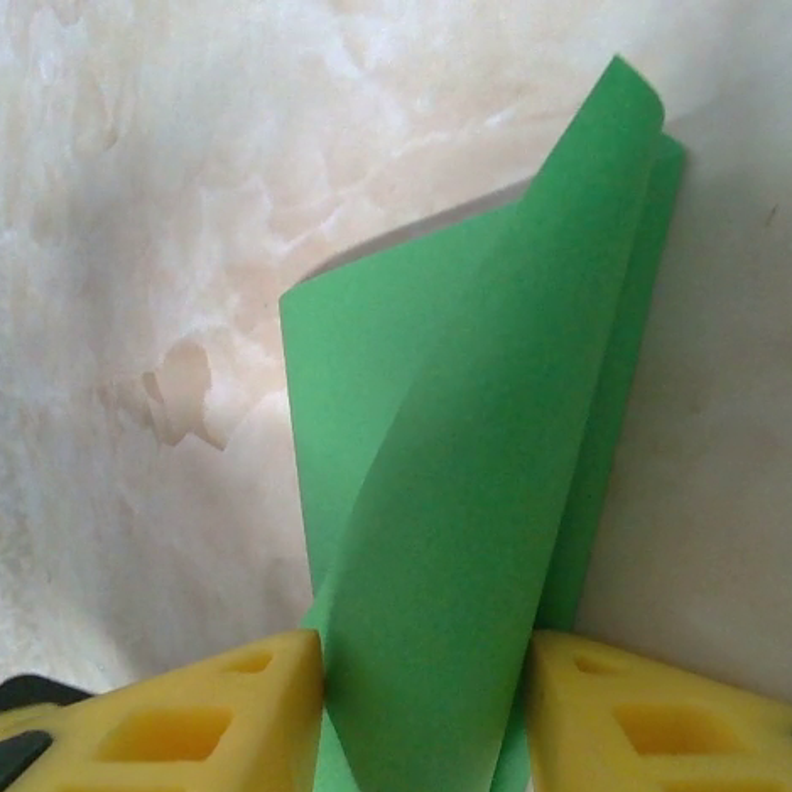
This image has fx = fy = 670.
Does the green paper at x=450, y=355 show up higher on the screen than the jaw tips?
Yes.
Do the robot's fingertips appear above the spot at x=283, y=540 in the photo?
No.
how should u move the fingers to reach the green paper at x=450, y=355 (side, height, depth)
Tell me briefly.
Estimate: 0.2 cm to the right, 4.6 cm up and 0.1 cm forward.
